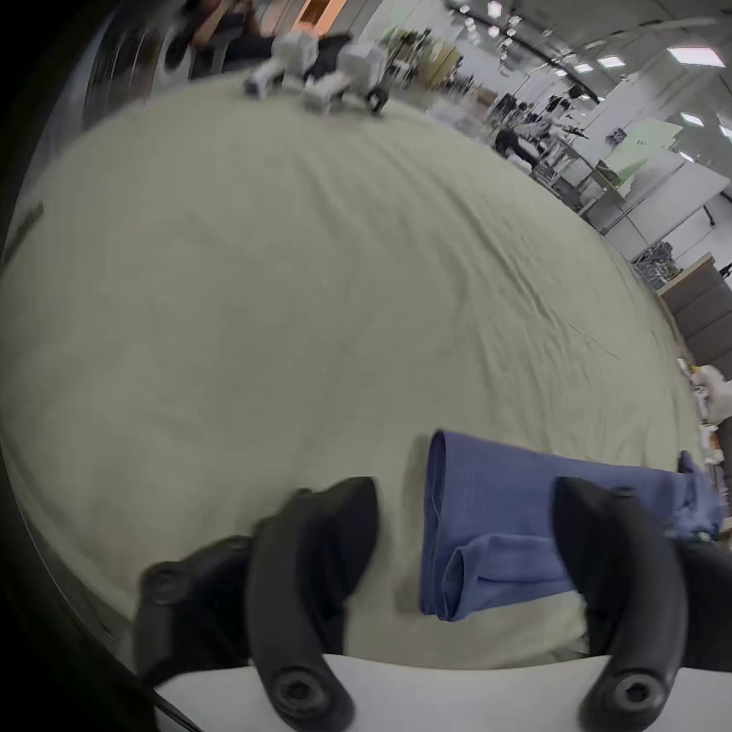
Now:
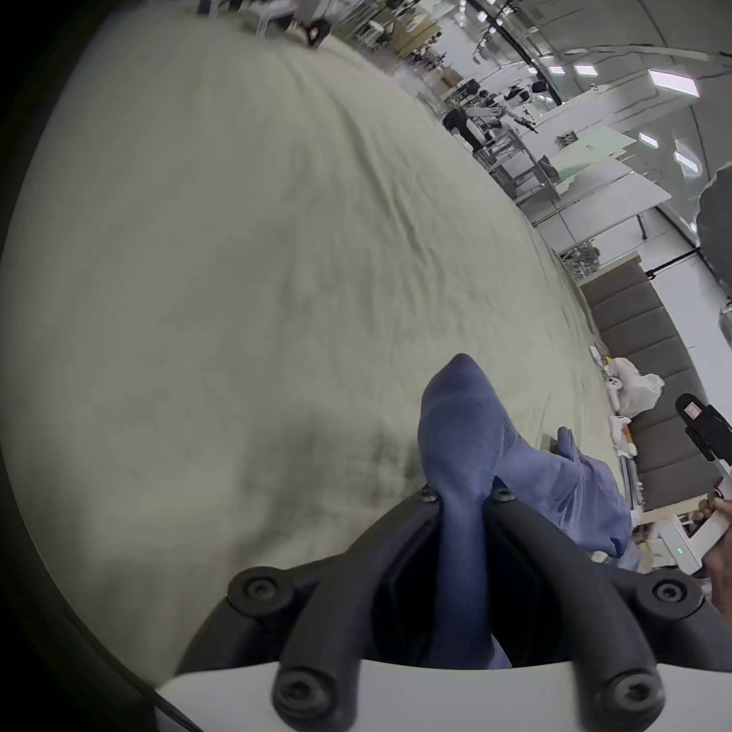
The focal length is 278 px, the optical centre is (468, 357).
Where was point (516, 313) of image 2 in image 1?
[618, 347]
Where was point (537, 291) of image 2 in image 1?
[628, 318]
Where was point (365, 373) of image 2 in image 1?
[541, 426]
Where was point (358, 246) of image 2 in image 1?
[512, 327]
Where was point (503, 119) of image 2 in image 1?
[551, 130]
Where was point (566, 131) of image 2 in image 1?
[613, 128]
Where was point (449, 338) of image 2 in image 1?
[580, 387]
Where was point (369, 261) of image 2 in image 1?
[522, 338]
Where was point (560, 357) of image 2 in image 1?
[654, 379]
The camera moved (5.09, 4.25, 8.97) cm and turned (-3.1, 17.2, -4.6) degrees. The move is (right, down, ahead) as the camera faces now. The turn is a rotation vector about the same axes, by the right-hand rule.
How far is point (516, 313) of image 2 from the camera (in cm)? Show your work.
Match in image 1: (618, 347)
Lens distortion: too large to triangulate
Depth by eye ≈ 43.7 cm
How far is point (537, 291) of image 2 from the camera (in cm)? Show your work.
Match in image 1: (628, 318)
Lens distortion: too large to triangulate
Depth by eye ≈ 61.8 cm
